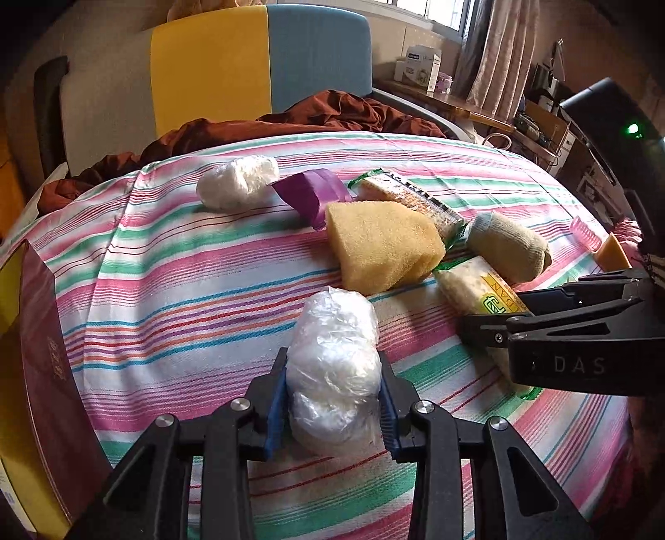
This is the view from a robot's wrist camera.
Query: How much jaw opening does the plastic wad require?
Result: 1.4in.
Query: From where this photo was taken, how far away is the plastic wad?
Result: 3.4in.
